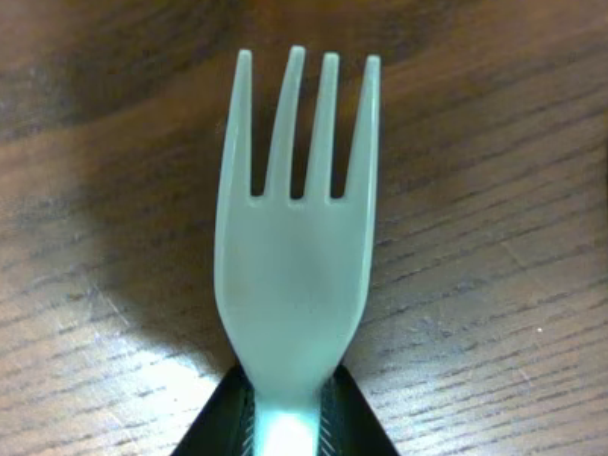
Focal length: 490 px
The spot at (300, 62) appears at a camera distance of 2.9 inches.
In this image, the spot at (270, 414) is behind the spot at (18, 76) by roughly 0.8 inches.
The nearer to the camera, of the spot at (285, 64) and the spot at (112, 399), is the spot at (285, 64).
The z-distance from the camera to the spot at (134, 115) is 3.0 inches.
